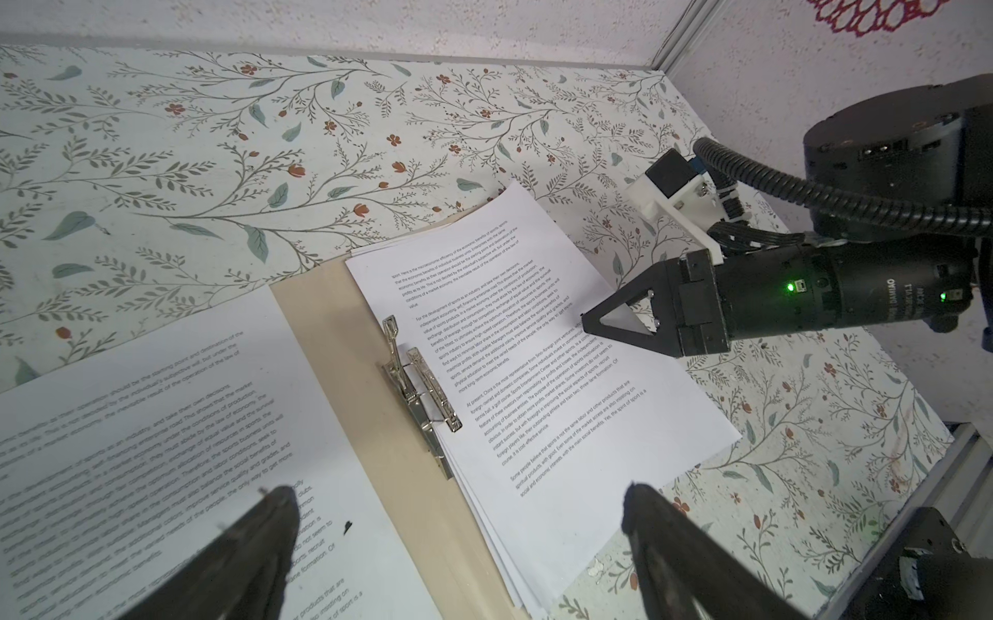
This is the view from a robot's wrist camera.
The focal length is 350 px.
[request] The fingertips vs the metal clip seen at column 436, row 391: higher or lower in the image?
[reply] lower
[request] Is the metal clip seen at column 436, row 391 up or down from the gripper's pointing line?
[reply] down
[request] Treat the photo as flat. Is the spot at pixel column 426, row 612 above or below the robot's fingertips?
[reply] below
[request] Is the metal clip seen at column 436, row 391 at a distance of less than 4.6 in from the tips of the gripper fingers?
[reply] no
